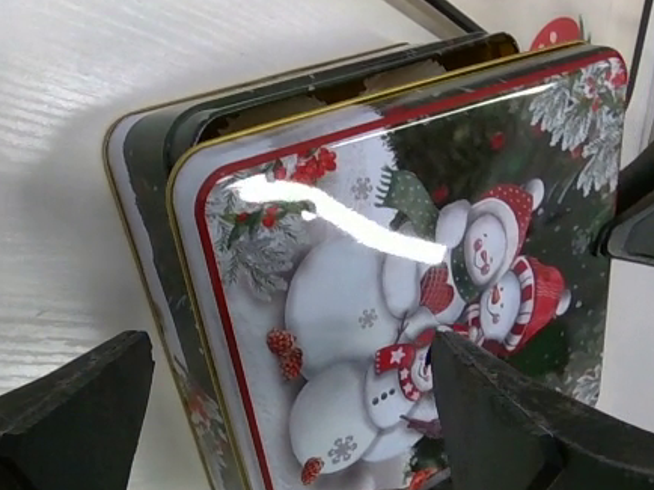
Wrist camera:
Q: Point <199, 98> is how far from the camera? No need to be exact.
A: 212 mm.
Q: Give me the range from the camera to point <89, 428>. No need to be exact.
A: 106 mm.
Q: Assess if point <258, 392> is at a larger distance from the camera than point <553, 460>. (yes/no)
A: Yes.
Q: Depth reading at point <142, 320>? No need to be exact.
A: 210 mm.
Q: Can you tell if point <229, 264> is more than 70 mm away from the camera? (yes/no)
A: Yes.
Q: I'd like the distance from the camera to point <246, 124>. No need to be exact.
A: 174 mm.
